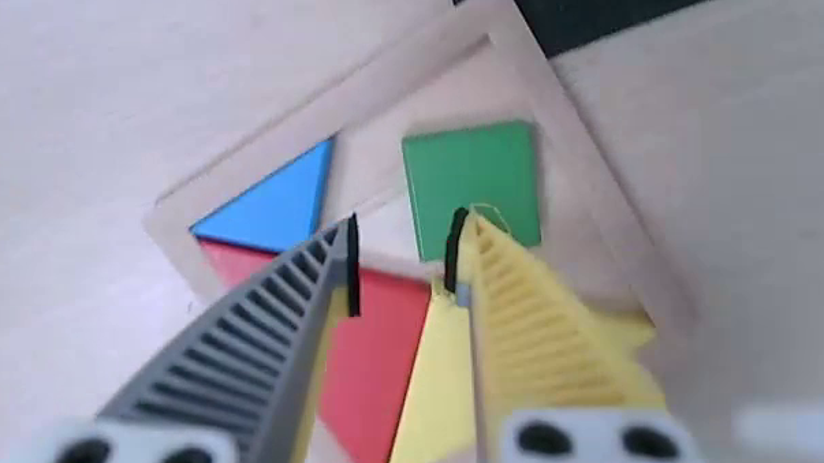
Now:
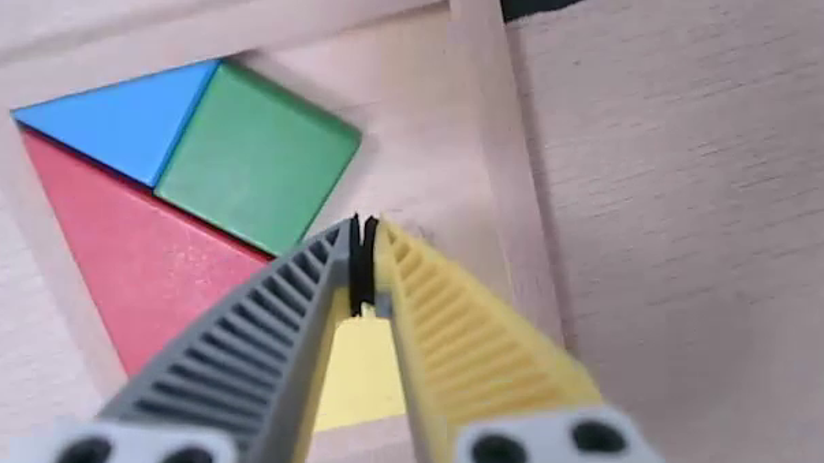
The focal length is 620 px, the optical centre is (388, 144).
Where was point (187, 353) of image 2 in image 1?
on the gripper
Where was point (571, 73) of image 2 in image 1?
[534, 120]
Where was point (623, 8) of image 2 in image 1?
[572, 68]
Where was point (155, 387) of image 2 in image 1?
on the gripper
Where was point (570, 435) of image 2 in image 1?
on the gripper
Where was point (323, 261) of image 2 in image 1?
on the gripper
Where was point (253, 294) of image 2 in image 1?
on the gripper
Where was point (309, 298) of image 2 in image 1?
on the gripper
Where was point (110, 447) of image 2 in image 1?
on the gripper
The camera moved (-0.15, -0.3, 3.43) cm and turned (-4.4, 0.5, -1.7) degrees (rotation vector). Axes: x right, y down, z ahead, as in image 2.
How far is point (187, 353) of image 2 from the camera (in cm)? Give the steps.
Match in image 1: it moves with the camera, so can't triangulate
Depth by eye ~ 8.9 cm
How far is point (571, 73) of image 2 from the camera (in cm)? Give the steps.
Match in image 1: (534, 120)
Lens distortion: small
With the camera's turn undone = (534, 120) rotated by (4.4, -0.5, 1.7) degrees = (530, 76)
Parallax in x = 530 - 571 = -41 px
Pixels from centre = 530 - 388 = 142 px
Depth = (focal length * move right - pixels from centre * move ahead) / parallax = (620 * (-0.15) - 142 * 3.43) / (-41) = (-93 - 487.06) / (-41) = -580.06 / (-41) = 14.1 cm
